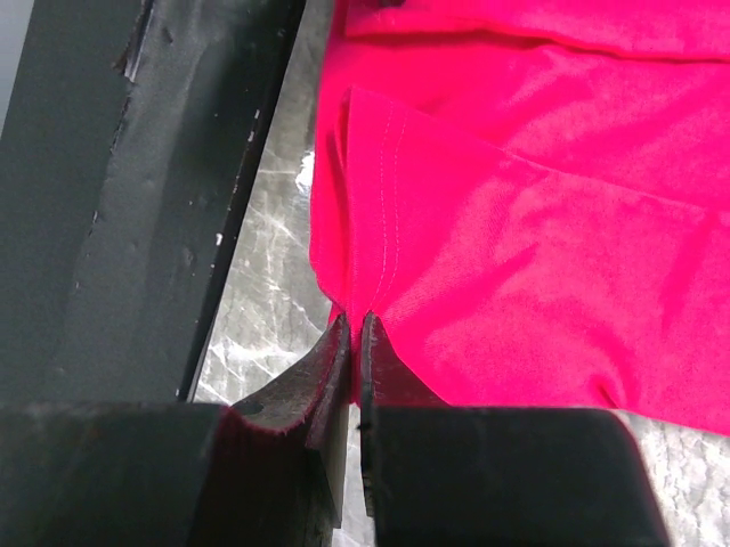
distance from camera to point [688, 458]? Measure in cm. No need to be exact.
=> ~22 cm.
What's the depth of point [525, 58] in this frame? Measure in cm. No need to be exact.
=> ~21 cm.
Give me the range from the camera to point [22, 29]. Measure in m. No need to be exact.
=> ~0.21 m.
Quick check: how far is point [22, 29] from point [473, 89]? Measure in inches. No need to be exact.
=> ~9 in.
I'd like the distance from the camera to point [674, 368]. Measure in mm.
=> ~211 mm.
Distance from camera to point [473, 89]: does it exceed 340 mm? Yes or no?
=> No.
